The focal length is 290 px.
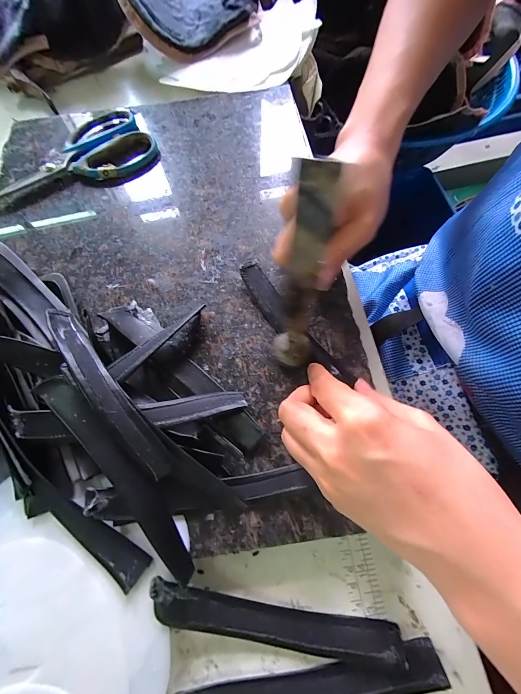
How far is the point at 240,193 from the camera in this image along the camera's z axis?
31.6 centimetres

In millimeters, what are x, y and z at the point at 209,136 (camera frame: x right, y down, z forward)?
(-60, -249, 348)

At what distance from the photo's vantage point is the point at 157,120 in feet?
1.183

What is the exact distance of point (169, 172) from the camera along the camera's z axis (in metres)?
0.330

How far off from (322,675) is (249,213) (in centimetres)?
37.6

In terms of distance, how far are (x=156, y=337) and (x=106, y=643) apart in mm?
204

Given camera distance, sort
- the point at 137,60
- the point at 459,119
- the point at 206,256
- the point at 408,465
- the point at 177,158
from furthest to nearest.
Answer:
1. the point at 459,119
2. the point at 137,60
3. the point at 177,158
4. the point at 206,256
5. the point at 408,465

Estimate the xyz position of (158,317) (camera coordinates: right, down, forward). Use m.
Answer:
(-0.094, -0.027, 0.270)

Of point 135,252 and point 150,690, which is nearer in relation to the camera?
point 150,690

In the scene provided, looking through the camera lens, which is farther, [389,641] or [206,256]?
[206,256]

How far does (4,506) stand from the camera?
0.211 m

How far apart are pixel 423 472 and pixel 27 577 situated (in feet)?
0.846

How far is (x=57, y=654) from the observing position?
0.186 metres

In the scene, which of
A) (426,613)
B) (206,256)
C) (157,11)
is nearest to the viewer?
(426,613)

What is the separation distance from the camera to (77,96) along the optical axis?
17.26 inches

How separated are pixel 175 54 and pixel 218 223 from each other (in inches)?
11.18

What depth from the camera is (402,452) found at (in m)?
0.142

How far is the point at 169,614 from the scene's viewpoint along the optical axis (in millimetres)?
189

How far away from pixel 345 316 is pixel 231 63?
379 mm

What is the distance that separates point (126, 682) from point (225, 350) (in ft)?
0.743

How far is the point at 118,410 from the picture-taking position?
204 millimetres

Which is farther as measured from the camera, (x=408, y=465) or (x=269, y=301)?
(x=269, y=301)

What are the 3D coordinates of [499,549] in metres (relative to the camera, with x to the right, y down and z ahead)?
(0.101, 0.085, 0.124)
